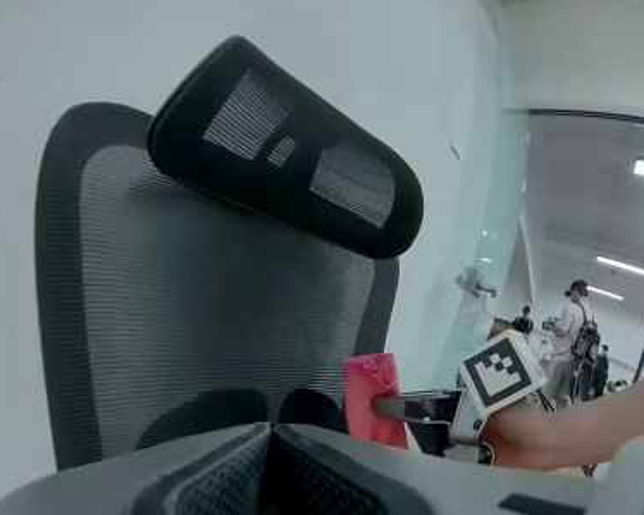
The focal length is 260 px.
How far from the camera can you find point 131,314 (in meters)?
0.196

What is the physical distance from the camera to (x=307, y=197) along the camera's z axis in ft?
1.011

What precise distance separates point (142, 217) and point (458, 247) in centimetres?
105.4

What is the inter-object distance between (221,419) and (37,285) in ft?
0.741

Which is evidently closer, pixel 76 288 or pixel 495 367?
pixel 76 288

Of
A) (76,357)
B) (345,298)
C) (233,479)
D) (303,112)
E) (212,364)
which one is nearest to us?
(233,479)

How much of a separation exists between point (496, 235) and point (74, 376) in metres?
1.548

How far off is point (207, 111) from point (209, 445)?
9.08 inches

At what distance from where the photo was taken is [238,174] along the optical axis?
244mm

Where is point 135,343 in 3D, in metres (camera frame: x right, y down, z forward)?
(-0.172, 0.077, 0.192)

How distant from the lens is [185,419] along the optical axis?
0.682 ft

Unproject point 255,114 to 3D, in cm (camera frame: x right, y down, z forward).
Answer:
(-5.9, -14.1, 23.5)

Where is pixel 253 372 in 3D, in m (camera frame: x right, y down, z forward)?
(-0.077, 0.135, 0.276)

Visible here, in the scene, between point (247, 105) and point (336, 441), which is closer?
point (336, 441)

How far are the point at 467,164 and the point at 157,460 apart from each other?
117.3cm

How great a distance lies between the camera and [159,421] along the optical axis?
18.9cm

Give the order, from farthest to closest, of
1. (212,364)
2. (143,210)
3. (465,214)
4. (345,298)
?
1. (465,214)
2. (345,298)
3. (212,364)
4. (143,210)

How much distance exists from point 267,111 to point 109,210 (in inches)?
7.19

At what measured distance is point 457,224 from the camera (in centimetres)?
95.6

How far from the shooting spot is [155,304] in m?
0.213

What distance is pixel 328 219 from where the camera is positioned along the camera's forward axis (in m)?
0.336

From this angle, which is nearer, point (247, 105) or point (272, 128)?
point (247, 105)

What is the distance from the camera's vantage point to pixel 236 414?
0.247 meters
